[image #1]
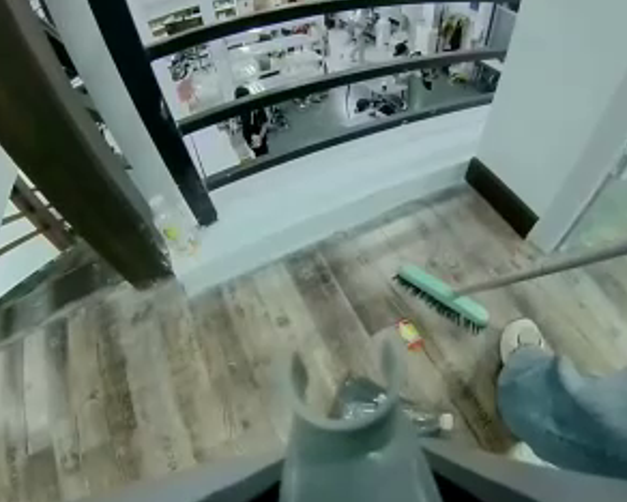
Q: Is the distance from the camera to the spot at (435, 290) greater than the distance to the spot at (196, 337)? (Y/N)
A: N.
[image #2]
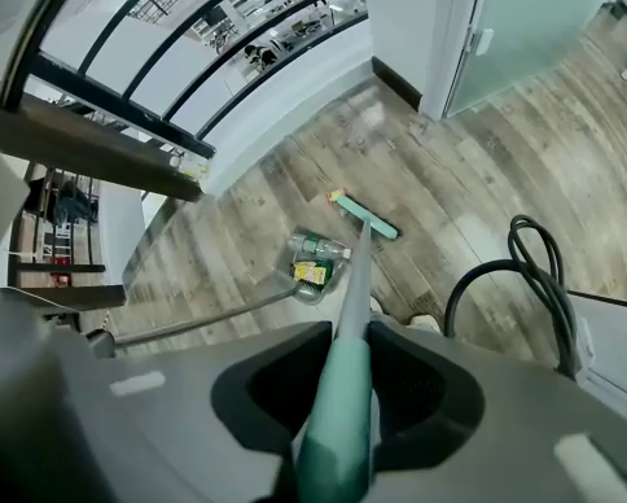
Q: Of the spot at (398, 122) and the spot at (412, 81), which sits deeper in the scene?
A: The spot at (398, 122).
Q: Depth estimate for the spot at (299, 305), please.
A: 30.8 inches.
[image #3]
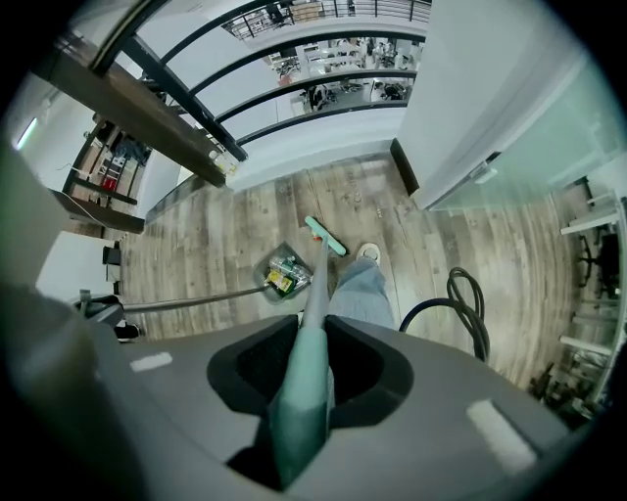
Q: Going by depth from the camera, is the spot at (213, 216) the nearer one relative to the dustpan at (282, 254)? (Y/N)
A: N.
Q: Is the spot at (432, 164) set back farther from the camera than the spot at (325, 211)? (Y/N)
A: N.
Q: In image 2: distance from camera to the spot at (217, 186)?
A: 35.0 inches.
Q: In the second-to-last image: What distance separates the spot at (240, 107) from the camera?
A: 31.7 inches.
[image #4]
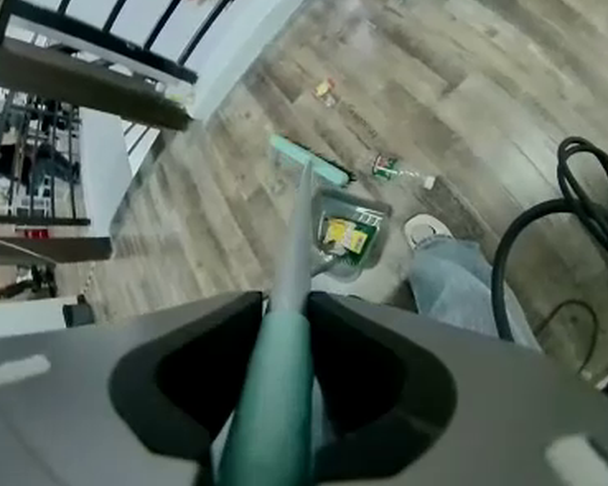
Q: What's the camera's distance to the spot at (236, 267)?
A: 40.9 inches.
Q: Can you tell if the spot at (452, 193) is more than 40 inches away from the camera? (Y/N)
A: N.
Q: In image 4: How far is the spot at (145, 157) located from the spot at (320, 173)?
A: 53.8 inches.
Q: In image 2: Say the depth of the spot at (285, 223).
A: 31.7 inches.
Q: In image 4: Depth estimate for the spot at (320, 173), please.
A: 23.2 inches.
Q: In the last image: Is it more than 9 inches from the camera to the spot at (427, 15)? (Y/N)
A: Y.
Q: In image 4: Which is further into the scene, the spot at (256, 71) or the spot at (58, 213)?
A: The spot at (58, 213).
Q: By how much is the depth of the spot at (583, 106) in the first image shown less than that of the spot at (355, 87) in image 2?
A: 4.7 inches.
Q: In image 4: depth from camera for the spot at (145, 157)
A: 53.8 inches.
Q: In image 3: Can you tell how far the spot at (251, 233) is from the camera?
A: 31.1 inches.
